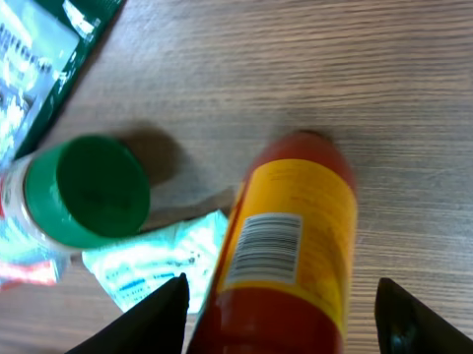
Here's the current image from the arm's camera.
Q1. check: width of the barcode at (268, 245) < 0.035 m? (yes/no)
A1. Yes

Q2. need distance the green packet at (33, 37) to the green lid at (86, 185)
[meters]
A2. 0.089

